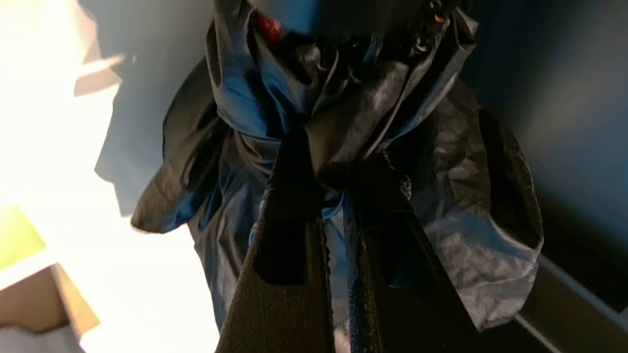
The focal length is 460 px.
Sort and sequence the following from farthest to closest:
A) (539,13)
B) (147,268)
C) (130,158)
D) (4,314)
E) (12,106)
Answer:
(4,314) > (539,13) > (147,268) > (130,158) > (12,106)

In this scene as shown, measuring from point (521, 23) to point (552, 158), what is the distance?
0.406 feet

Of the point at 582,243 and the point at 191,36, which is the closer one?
the point at 191,36

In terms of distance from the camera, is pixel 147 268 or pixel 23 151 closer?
pixel 23 151

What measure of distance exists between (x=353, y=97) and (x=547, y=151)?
1.220 feet

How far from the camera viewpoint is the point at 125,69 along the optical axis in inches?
8.17

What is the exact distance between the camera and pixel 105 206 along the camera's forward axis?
9.58 inches

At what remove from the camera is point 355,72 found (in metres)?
0.115

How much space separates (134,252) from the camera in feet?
0.906

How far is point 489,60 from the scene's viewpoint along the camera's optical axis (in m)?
0.434

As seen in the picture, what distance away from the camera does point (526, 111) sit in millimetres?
427

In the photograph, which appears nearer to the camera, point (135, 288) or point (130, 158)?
point (130, 158)

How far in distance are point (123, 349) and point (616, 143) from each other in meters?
0.406

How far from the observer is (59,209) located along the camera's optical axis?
0.227 m

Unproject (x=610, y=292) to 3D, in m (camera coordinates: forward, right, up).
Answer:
(0.421, 0.259, -0.102)

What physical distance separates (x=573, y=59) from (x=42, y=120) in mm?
376

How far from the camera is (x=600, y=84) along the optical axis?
1.203 ft

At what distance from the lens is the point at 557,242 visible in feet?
1.487

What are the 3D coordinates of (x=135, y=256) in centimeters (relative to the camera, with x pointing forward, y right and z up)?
(27.9, -11.1, -4.9)

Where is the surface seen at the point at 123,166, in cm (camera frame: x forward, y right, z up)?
(23.6, -10.0, 0.6)

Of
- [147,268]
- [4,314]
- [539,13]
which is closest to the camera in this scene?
[147,268]

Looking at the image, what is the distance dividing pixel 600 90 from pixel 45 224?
1.299 ft

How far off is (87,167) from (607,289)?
434 mm
